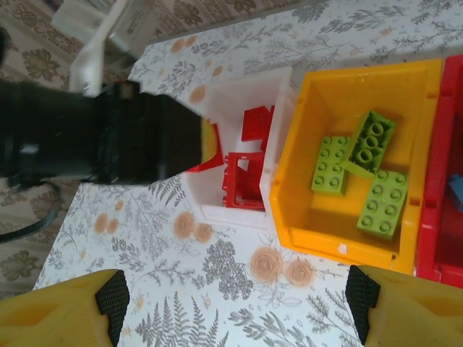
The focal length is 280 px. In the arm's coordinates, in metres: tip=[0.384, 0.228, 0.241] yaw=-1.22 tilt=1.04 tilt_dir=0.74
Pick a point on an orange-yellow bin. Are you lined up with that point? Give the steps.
Orange-yellow bin: at (289, 180)
Spot straight below the gripper: (366, 304)
Error right in the picture ≈ -0.035 m
Error up in the picture ≈ 0.111 m
Picture right, in the arm's axes = (cos(yaw), sin(yaw)) = (cos(-1.22), sin(-1.22)) = (0.344, -0.939)
Picture up, in the arm's axes = (-sin(yaw), cos(yaw)) = (0.939, 0.344)
Move = error right × picture right + error up × picture up = -0.035 × (0.344, -0.939) + 0.111 × (0.939, 0.344) = (0.092, 0.071) m
New position = tip + move = (0.384, 0.228) + (0.092, 0.071) = (0.476, 0.299) m
Length of the move = √(0.092² + 0.071²) = 0.116 m
Lined up (within 0.02 m)? 0.116 ≥ 0.02, so no
